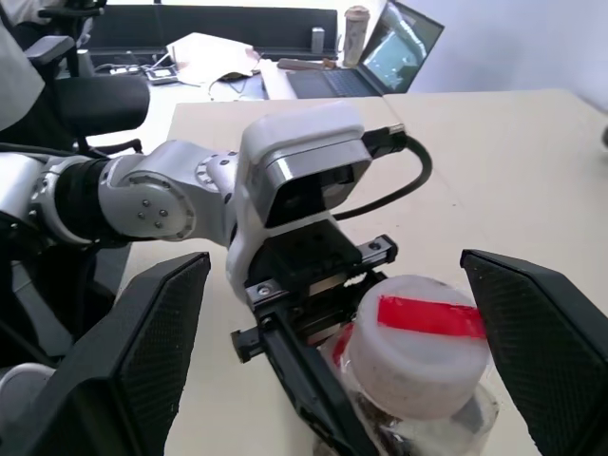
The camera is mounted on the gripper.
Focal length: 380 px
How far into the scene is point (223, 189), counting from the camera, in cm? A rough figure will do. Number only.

22

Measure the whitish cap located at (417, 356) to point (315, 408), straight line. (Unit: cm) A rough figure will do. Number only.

5

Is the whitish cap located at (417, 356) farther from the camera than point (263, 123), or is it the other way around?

point (263, 123)

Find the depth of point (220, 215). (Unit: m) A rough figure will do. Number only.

0.24

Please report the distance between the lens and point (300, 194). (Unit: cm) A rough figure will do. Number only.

15

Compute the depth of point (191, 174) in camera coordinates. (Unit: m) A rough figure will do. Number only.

0.24

